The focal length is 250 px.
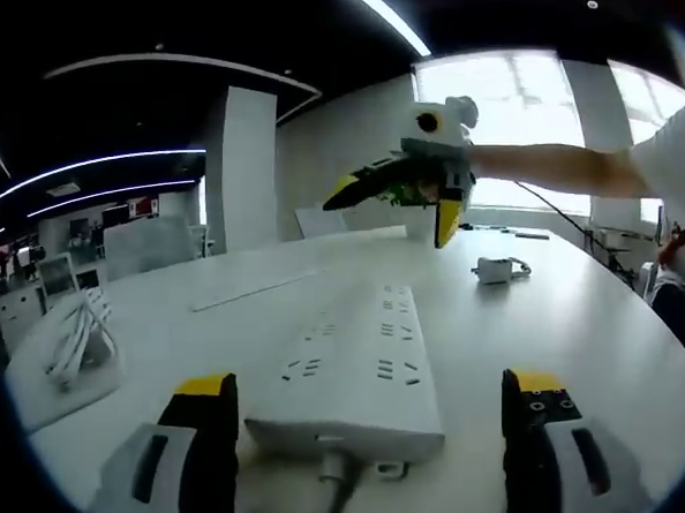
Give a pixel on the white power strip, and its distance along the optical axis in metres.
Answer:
(353, 370), 0.112 metres

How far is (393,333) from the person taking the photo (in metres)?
0.149

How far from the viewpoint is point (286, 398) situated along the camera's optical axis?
0.315ft

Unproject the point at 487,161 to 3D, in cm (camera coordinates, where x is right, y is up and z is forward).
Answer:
(19.2, 13.0, 26.9)

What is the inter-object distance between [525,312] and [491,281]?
0.371 feet

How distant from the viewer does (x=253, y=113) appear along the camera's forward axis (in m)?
2.422

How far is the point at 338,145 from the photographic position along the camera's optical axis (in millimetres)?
2909

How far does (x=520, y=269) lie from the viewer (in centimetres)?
36.7

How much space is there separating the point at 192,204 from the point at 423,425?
22.210 ft

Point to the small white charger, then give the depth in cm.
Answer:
(491, 270), 30.7 cm

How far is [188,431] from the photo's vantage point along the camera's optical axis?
5.3 centimetres

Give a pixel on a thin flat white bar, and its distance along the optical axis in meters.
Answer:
[255, 286], 0.389 meters

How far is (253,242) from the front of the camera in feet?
9.008

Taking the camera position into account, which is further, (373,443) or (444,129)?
(444,129)

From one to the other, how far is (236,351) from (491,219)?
2344mm

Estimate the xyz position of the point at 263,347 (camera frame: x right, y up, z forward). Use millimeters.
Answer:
(-70, -78, 195)

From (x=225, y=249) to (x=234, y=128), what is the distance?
4.538 feet

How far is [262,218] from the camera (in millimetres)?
2800

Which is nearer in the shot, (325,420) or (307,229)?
(325,420)

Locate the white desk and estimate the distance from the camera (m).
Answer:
(561, 330), 0.150 m

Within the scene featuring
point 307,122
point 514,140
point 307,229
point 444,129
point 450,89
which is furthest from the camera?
point 307,122
